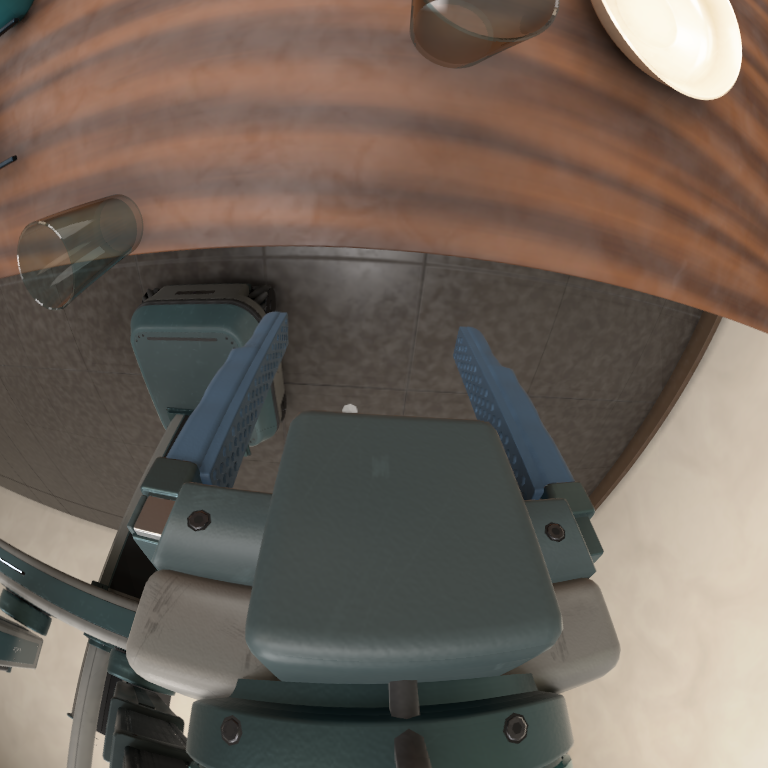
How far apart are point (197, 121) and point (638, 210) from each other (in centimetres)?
35.2

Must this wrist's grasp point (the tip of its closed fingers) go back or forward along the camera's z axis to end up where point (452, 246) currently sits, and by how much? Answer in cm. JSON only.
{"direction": "forward", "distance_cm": 8.3}

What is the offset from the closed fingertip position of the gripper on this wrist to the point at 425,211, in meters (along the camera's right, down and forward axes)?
(0.035, -0.100, 0.066)

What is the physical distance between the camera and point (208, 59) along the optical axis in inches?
5.91

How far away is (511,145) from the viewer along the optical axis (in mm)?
199

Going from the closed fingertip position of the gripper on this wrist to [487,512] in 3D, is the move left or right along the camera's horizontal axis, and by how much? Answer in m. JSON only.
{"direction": "right", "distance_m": 0.017}

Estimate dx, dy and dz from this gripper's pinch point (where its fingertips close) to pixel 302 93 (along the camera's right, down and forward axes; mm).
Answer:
(-49, -171, 9)

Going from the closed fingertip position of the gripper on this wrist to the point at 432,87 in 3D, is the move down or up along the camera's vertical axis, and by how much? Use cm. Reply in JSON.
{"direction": "up", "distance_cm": 17.3}

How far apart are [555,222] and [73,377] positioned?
78.42 inches

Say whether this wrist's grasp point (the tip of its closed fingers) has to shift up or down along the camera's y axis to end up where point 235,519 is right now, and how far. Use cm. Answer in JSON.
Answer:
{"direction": "down", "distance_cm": 4.8}

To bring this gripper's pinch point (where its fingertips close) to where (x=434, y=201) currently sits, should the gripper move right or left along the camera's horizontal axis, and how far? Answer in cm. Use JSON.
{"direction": "right", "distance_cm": 4.1}

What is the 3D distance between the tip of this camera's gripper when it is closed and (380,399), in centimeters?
121.3

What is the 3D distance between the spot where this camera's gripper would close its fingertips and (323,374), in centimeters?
115.3

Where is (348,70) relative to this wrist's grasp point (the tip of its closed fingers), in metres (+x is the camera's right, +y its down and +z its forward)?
(-0.018, -0.182, 0.000)

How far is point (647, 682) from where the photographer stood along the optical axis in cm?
97.2

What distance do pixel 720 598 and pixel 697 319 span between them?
3.999 feet

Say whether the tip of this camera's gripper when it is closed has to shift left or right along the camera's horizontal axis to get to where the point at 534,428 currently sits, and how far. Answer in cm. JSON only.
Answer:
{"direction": "right", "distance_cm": 5.2}

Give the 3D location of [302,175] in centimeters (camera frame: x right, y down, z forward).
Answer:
(-5.7, -14.6, 21.4)

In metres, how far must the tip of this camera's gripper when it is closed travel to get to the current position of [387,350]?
1.073

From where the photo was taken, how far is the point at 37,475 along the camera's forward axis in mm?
1934
